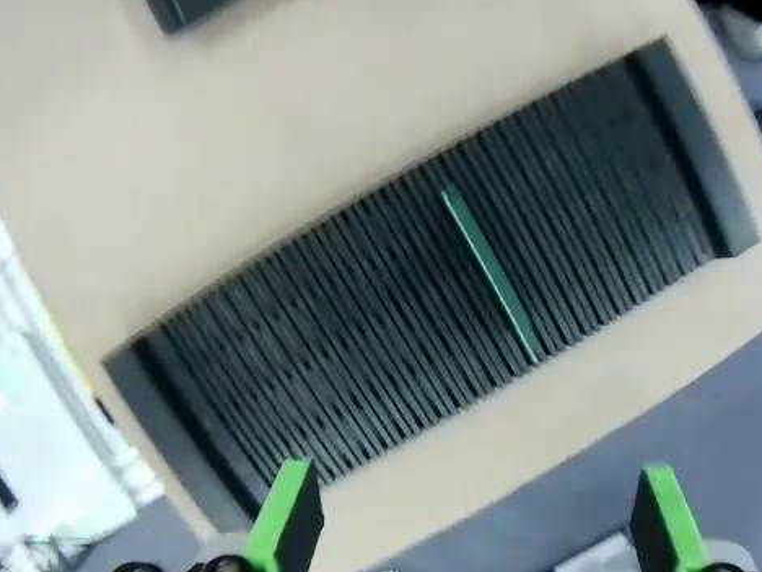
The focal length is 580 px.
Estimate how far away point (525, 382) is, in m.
0.460
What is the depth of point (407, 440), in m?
0.435
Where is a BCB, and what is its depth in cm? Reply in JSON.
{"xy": [487, 274], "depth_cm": 41.6}
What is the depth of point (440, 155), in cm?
40.3
